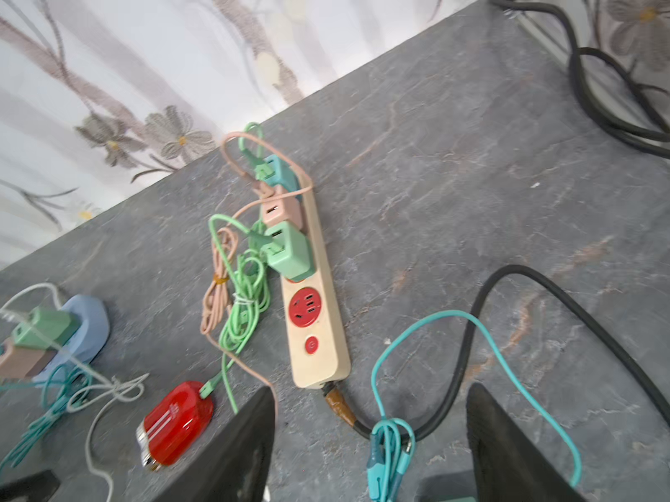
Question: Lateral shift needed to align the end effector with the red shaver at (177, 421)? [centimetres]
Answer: Should be 18.3 centimetres left.

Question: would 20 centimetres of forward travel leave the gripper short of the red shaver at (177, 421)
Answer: No

